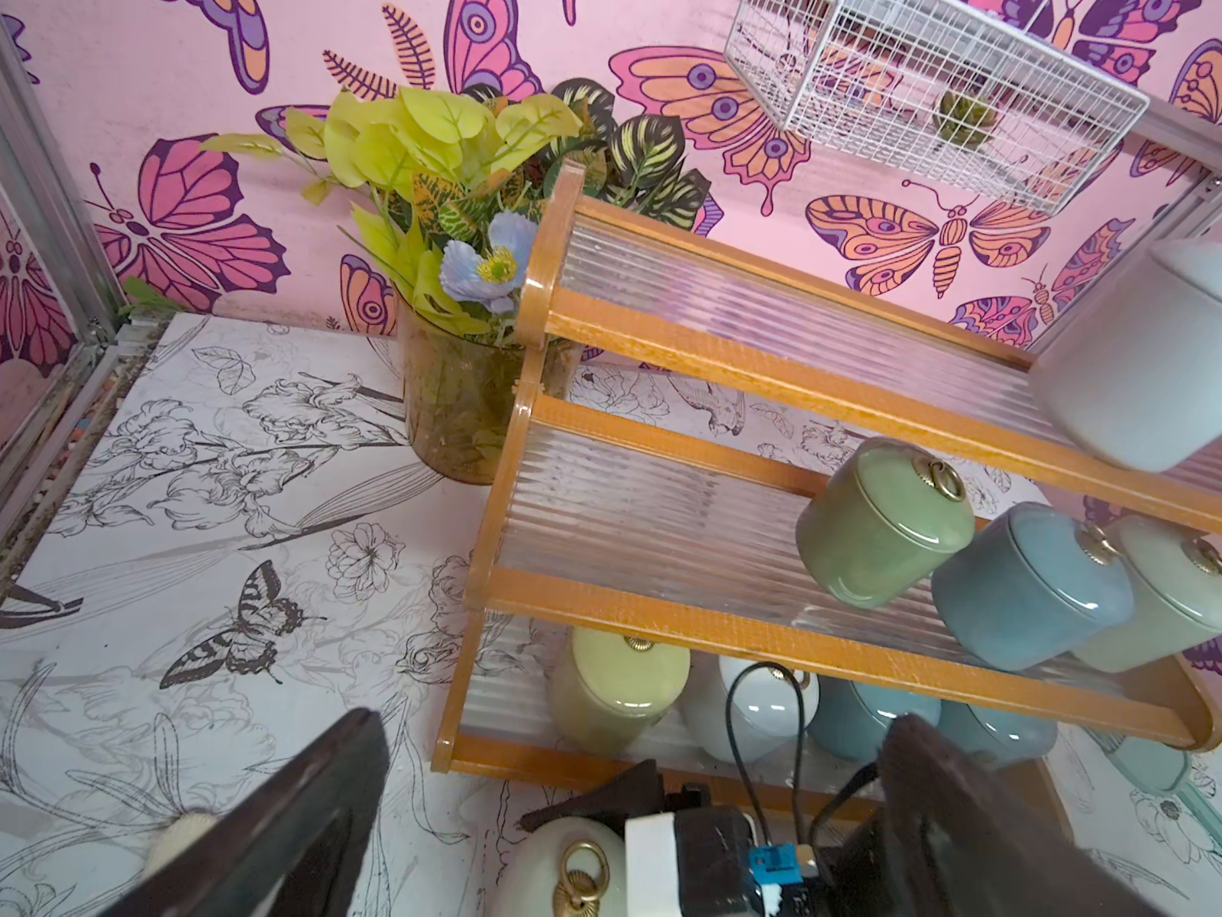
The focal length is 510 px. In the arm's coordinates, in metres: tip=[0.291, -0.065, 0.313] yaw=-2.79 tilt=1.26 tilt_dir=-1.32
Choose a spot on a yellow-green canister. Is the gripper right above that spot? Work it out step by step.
Yellow-green canister: at (618, 679)
Going straight down, the gripper lands at: (505, 890)
Offset right in the picture ≈ 0.049 m
Offset up in the picture ≈ 0.093 m
Picture right, in the arm's axes = (cos(yaw), sin(yaw)) = (cos(-2.79), sin(-2.79)) = (-0.939, -0.344)
Picture up, in the arm's axes = (-sin(yaw), cos(yaw)) = (0.344, -0.939)
Move = offset right * picture right + offset up * picture up = 0.049 * (-0.939, -0.344) + 0.093 * (0.344, -0.939) = (-0.014, -0.104) m
New position = tip + move = (0.291, -0.065) + (-0.014, -0.104) = (0.277, -0.169) m
Length of the move = sqrt((-0.014)^2 + (-0.104)^2) = 0.105 m
Lined up (within 0.02 m)? 0.105 >= 0.02, so no
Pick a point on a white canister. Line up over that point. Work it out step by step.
White canister: at (1204, 329)
Going straight down, the gripper lands at: (505, 890)
Offset right in the picture ≈ 0.221 m
Offset up in the picture ≈ 0.143 m
Picture right, in the arm's axes = (cos(yaw), sin(yaw)) = (cos(-2.79), sin(-2.79)) = (-0.939, -0.344)
Picture up, in the arm's axes = (-sin(yaw), cos(yaw)) = (0.344, -0.939)
Move = offset right * picture right + offset up * picture up = 0.221 * (-0.939, -0.344) + 0.143 * (0.344, -0.939) = (-0.158, -0.210) m
New position = tip + move = (0.291, -0.065) + (-0.158, -0.210) = (0.133, -0.275) m
Length of the move = sqrt((-0.158)^2 + (-0.210)^2) = 0.263 m
Lined up already (within 0.02 m)? 0.263 >= 0.02, so no
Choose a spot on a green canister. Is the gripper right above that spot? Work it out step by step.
Green canister: at (887, 520)
Going straight down, the gripper lands at: (505, 890)
Offset right in the picture ≈ 0.165 m
Offset up in the picture ≈ 0.136 m
Picture right, in the arm's axes = (cos(yaw), sin(yaw)) = (cos(-2.79), sin(-2.79)) = (-0.939, -0.344)
Picture up, in the arm's axes = (-sin(yaw), cos(yaw)) = (0.344, -0.939)
Move = offset right * picture right + offset up * picture up = 0.165 * (-0.939, -0.344) + 0.136 * (0.344, -0.939) = (-0.108, -0.184) m
New position = tip + move = (0.291, -0.065) + (-0.108, -0.184) = (0.183, -0.249) m
Length of the move = sqrt((-0.108)^2 + (-0.184)^2) = 0.213 m
Lined up (within 0.02 m)? 0.213 >= 0.02, so no
